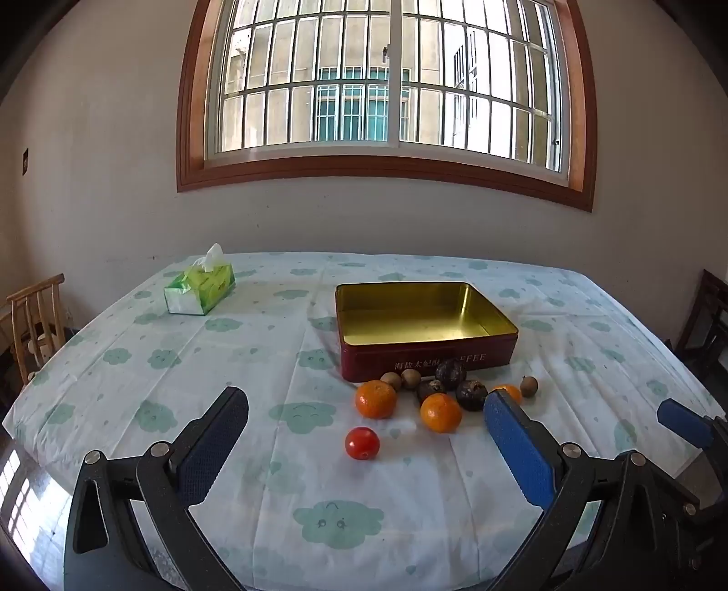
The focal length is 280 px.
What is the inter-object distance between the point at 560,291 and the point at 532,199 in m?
0.380

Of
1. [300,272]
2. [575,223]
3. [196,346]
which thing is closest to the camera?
[196,346]

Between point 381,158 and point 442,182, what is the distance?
0.665ft

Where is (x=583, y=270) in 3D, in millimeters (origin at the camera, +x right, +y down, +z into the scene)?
(889, -152, 877)

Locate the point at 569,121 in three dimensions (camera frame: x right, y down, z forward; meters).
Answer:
(0.796, -0.728, 0.678)

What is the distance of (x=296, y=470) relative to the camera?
21.1 cm

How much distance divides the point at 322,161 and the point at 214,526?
874 millimetres

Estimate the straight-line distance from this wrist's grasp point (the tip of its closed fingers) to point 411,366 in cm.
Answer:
20.3

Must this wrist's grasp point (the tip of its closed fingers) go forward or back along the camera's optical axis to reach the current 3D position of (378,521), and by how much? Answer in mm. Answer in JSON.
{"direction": "forward", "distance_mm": 41}

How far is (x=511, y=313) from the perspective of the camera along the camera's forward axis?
484 mm

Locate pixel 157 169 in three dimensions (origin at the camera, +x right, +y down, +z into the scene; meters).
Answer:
(-0.791, -0.527, 0.749)

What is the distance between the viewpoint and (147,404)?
24.8 cm

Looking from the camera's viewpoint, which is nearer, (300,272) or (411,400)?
(411,400)

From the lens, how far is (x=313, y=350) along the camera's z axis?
1.230ft

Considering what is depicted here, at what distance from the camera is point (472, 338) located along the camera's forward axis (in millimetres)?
319

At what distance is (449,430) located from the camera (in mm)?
240

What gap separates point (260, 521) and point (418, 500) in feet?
0.423

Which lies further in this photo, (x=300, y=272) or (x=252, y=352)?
(x=300, y=272)

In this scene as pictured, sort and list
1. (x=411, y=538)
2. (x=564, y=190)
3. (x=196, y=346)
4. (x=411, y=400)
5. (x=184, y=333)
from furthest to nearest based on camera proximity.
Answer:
(x=564, y=190) → (x=184, y=333) → (x=196, y=346) → (x=411, y=400) → (x=411, y=538)

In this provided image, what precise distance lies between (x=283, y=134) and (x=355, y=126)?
0.929 ft

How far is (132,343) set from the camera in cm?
34.8

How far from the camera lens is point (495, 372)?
13.29 inches

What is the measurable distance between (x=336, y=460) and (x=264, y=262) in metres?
0.592

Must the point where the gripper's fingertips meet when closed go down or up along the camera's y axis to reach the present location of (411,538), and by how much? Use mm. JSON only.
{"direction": "down", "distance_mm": 140}

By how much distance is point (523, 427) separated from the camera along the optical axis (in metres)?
0.077

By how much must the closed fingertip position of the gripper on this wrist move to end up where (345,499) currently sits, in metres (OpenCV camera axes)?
(-0.016, 0.122, 0.059)
